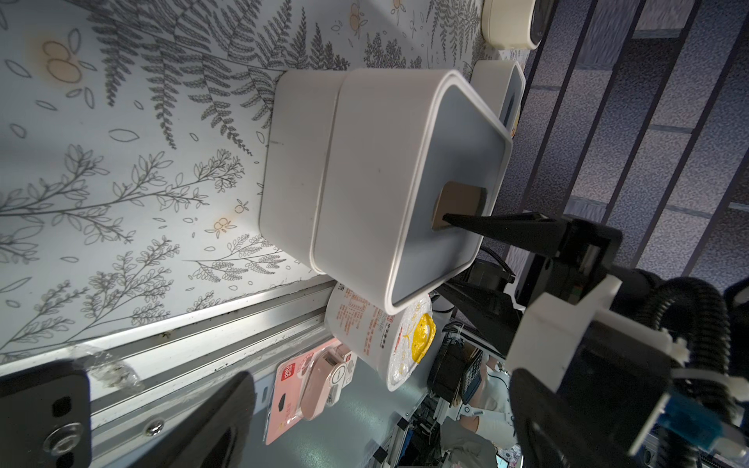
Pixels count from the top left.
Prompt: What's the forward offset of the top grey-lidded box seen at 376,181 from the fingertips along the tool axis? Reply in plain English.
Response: The gripper's remaining advance to be level with the top grey-lidded box seen at 376,181 is 6.6 cm.

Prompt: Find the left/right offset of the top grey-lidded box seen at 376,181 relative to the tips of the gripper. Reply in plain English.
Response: Lining my fingers up with the top grey-lidded box seen at 376,181 takes a sideways move of 0.1 cm to the left.

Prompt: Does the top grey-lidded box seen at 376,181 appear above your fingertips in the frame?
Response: Yes.

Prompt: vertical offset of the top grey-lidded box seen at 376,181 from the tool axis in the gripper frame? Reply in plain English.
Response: In the gripper frame, the vertical correction needed to align with the top grey-lidded box seen at 376,181 is 5.0 cm up.

